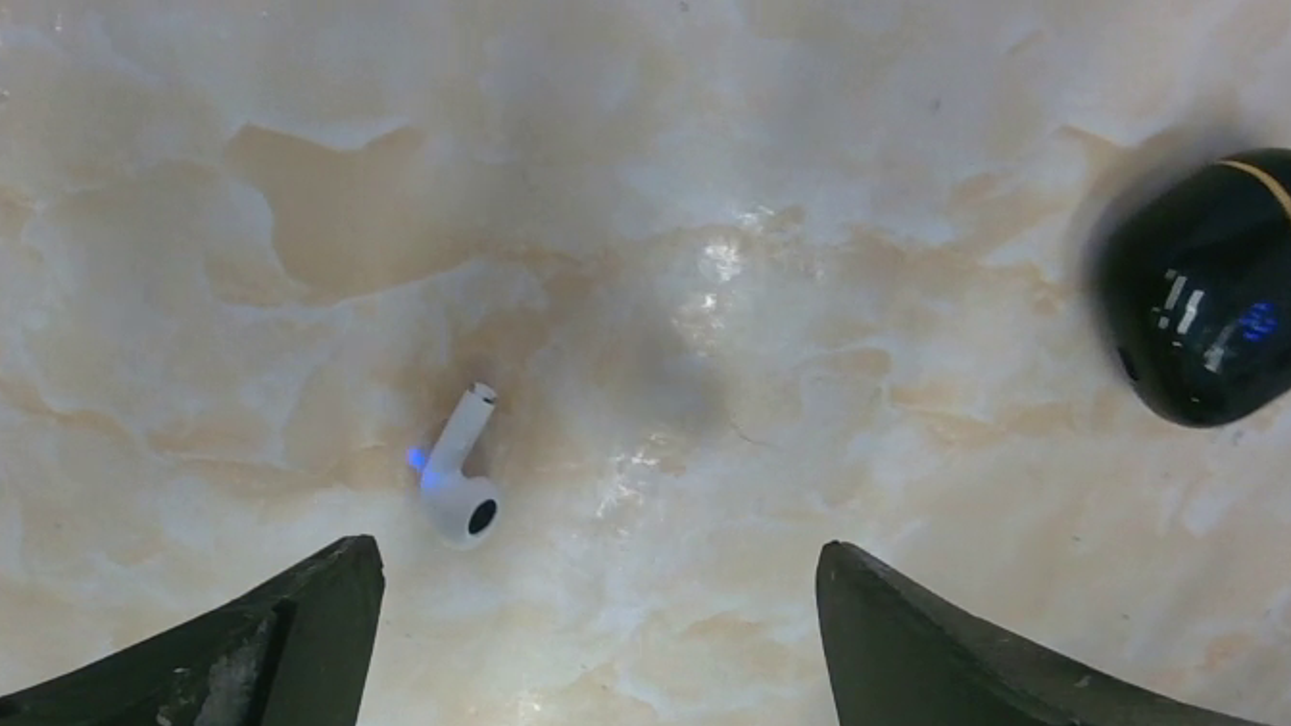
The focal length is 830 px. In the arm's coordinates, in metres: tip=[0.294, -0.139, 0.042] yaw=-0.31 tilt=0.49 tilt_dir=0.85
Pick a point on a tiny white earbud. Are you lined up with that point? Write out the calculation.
Tiny white earbud: pixel (456, 496)
Going straight down, the gripper lands at: (564, 496)
Gap right in the image ≈ -0.022 m
Gap up in the image ≈ 0.003 m
Image right, in the arm's axes = (cos(yaw), sin(yaw)) = (cos(-0.31), sin(-0.31)) = (0.952, -0.305)
Image up, in the arm's axes = (-sin(yaw), cos(yaw)) = (0.305, 0.952)
Move = gap right * image right + gap up * image up = -0.022 * (0.952, -0.305) + 0.003 * (0.305, 0.952) = (-0.020, 0.010) m
Target = tip + move = (0.294, -0.139) + (-0.020, 0.010) = (0.274, -0.129) m
Distance to move = sqrt((-0.020)^2 + 0.010^2) = 0.022 m
Lined up (within 0.02 m)? 0.022 >= 0.02, so no
